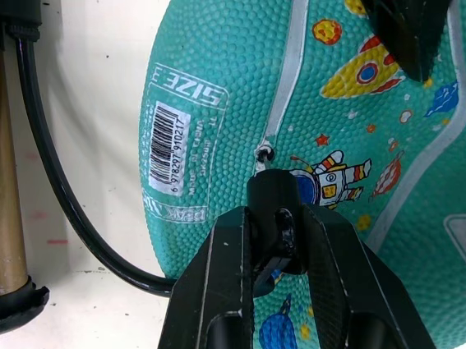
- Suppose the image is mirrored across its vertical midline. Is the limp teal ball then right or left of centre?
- left
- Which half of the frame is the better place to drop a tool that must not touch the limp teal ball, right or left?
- left
